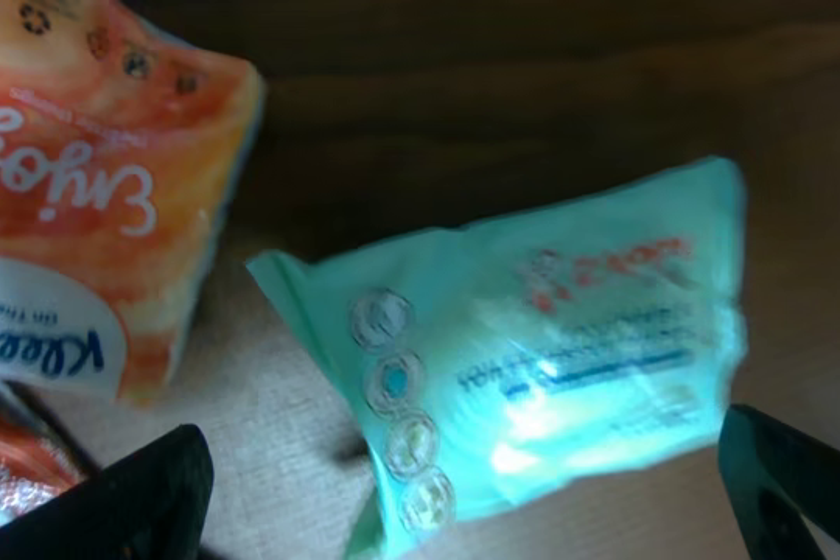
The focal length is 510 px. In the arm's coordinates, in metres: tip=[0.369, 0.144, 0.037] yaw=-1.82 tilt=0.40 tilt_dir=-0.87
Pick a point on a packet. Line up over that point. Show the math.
Packet: at (521, 339)
Where the gripper would land: (430, 420)
Offset right in the image ≈ 0.021 m
Offset up in the image ≈ 0.018 m
Image right, in the arm's axes = (cos(yaw), sin(yaw)) = (cos(-1.82), sin(-1.82)) = (-0.247, -0.969)
Image up, in the arm's axes = (-sin(yaw), cos(yaw)) = (0.969, -0.247)
Move = offset right × image right + offset up × image up = 0.021 × (-0.247, -0.969) + 0.018 × (0.969, -0.247) = (0.012, -0.025) m
New position = tip + move = (0.369, 0.144) + (0.012, -0.025) = (0.381, 0.119) m
Distance to move = √(0.012² + (-0.025)²) = 0.028 m
Lined up to begin with (within 0.02 m)? 0.028 ≥ 0.02, so no
